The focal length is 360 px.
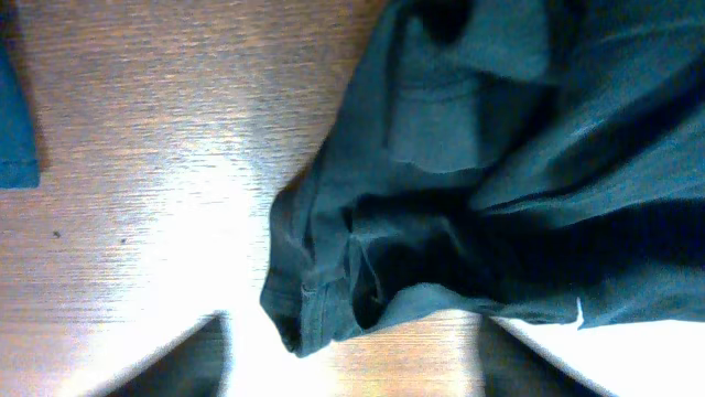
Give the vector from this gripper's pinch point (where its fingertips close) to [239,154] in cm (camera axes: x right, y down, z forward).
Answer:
(-4.0, -5.0, 3.4)

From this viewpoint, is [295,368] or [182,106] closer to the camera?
[182,106]

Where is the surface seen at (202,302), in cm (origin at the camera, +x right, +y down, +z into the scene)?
(-7.9, 5.4, 18.7)

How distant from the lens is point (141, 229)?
156mm

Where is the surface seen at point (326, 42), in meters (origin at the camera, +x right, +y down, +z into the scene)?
(-0.008, -0.045, 0.103)

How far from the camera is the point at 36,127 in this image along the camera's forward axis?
0.126 metres

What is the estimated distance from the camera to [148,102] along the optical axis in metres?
0.118

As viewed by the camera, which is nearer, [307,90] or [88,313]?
[307,90]

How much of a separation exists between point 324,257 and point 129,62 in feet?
0.289

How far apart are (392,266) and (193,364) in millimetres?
70

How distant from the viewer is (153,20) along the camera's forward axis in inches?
4.01

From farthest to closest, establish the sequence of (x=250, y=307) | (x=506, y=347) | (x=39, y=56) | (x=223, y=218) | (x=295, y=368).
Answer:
(x=295, y=368) → (x=250, y=307) → (x=223, y=218) → (x=39, y=56) → (x=506, y=347)

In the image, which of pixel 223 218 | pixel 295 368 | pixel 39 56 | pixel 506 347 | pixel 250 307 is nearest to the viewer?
pixel 506 347

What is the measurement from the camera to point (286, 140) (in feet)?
0.408

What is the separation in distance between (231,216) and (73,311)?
0.131 metres

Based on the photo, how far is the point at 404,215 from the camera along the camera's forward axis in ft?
0.378

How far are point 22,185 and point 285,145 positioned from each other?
100mm

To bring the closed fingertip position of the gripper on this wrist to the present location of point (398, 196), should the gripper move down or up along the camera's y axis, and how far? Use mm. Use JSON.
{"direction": "up", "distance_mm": 34}

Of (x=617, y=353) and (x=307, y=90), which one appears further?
(x=617, y=353)

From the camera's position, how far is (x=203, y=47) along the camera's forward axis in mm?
106

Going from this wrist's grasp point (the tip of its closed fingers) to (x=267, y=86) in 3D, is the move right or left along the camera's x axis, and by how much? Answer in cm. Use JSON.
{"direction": "left", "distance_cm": 2.6}

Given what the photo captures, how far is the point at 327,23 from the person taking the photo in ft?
0.329

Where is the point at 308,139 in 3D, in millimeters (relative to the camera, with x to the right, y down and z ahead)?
(-15, -21, 124)

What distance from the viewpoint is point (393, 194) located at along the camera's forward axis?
0.115 m

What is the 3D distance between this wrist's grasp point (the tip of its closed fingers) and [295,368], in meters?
0.155

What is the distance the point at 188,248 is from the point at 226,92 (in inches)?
3.19

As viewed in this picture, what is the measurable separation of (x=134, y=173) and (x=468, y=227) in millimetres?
125
